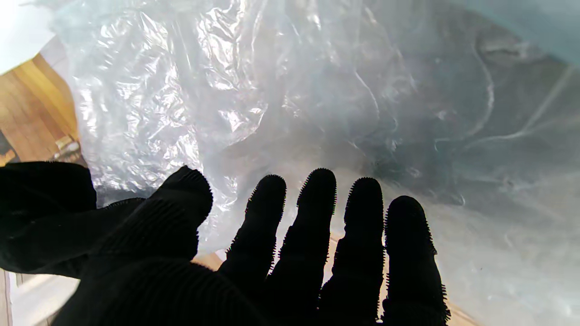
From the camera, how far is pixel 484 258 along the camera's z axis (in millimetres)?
127

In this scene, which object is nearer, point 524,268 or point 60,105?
point 524,268

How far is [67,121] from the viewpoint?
70.6 centimetres

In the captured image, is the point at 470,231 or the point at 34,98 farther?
the point at 34,98

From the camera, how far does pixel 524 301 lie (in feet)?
0.409

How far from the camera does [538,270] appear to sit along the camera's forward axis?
0.351 ft

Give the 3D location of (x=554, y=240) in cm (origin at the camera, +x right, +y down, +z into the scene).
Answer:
(10.5, 2.6, 9.3)

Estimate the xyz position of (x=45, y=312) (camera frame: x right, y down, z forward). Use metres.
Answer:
(-0.428, 0.254, 0.435)

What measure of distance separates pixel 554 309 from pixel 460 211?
0.060 meters

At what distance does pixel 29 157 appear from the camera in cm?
64.7

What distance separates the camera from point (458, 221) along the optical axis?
12.5cm

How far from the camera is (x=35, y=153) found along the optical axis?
25.74 inches

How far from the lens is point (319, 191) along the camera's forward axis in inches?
4.93

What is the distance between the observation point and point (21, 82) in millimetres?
774

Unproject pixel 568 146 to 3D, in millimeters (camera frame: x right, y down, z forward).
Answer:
(88, -8, 74)

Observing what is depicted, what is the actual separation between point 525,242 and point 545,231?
12mm

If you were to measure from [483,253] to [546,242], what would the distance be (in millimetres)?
32

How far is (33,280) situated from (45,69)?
701mm

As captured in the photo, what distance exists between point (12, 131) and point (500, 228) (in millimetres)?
1049
